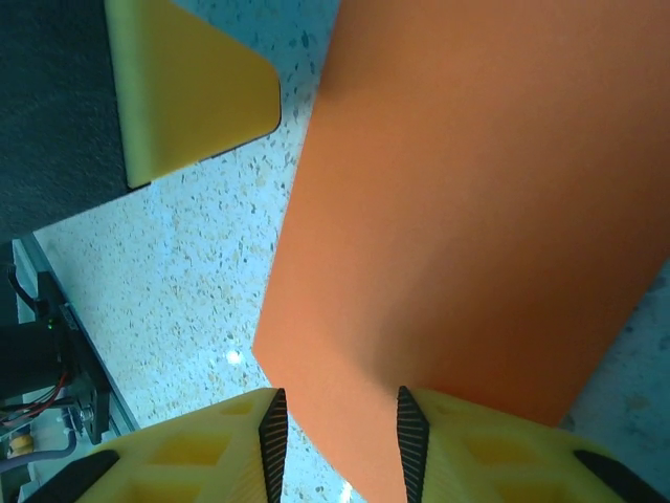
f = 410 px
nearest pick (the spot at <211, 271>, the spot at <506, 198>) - The spot at <506, 198>.
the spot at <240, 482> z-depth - 5.6 centimeters.
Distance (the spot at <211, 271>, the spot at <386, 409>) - 10.3 centimeters.
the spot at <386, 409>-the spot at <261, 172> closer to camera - The spot at <386, 409>.
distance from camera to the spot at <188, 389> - 21.7 centimeters.
